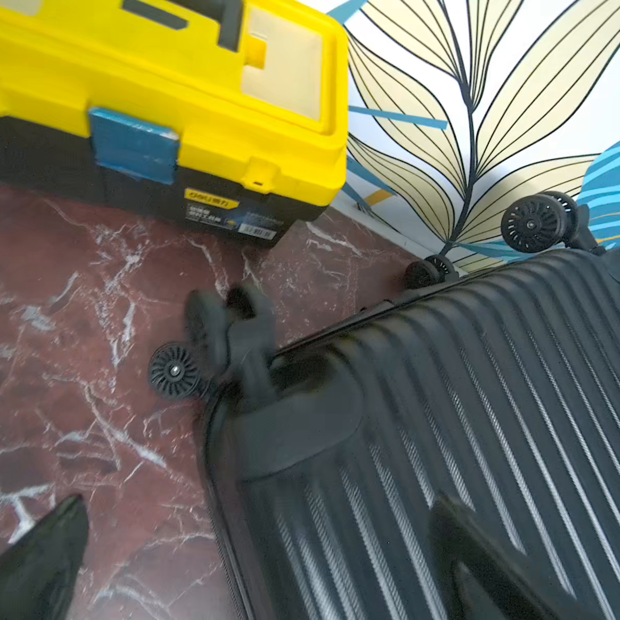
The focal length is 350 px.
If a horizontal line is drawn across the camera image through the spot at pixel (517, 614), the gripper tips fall above it.
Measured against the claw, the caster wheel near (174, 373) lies left.
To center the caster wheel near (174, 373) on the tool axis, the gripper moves 8.9 centimetres to the left and 13.6 centimetres down.
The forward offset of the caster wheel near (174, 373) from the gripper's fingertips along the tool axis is 23.8 centimetres.
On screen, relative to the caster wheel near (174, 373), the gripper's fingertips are lower.
